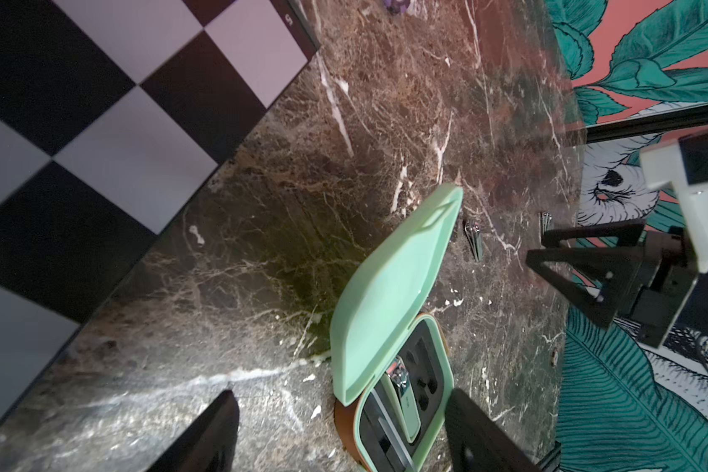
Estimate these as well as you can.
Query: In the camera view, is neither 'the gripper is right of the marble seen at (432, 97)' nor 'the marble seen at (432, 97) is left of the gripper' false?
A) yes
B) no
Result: B)
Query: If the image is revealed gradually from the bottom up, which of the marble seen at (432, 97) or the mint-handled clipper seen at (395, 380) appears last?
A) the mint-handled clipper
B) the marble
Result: B)
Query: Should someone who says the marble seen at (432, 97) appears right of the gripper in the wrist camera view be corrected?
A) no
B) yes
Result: A)
